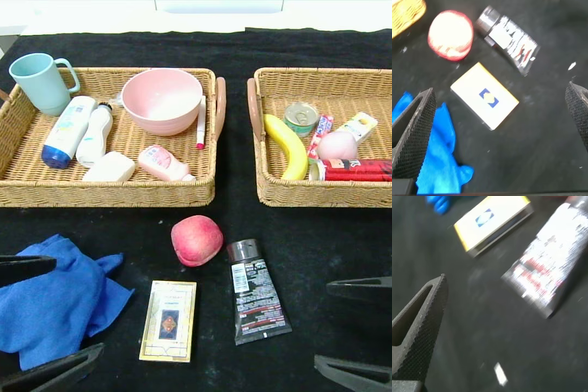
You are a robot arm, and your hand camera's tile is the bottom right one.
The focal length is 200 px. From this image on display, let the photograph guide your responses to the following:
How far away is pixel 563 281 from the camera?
0.191m

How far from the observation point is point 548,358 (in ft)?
0.624

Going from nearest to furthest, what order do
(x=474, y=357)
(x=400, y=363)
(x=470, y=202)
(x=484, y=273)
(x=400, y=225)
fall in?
(x=400, y=363) < (x=474, y=357) < (x=484, y=273) < (x=470, y=202) < (x=400, y=225)

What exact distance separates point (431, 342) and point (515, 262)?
0.509 ft

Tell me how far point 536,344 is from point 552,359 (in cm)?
2.1

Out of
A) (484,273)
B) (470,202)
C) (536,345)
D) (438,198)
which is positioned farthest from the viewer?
(438,198)

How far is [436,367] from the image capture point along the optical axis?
0.840 feet

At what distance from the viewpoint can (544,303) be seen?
20.4 cm

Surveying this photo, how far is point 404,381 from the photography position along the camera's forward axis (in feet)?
0.218

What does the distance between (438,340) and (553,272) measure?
172 mm

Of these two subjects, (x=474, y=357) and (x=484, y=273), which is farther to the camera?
(x=484, y=273)

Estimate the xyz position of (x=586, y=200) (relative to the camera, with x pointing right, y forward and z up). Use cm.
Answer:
(8.7, 17.3, 8.4)

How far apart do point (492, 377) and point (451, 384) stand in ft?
0.180

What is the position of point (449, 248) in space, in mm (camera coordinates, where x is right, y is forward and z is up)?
(-62, 317, 70)

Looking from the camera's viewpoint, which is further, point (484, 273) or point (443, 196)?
point (443, 196)

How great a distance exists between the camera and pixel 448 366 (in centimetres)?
24.7

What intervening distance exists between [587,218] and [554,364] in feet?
0.452

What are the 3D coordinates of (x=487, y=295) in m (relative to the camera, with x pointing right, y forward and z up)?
(-0.002, 0.252, -0.002)

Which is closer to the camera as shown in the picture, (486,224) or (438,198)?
(486,224)

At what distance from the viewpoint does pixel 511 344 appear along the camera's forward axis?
21.4cm

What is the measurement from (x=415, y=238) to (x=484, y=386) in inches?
11.18

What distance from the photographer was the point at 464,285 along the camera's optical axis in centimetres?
27.7

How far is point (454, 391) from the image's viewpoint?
0.761ft
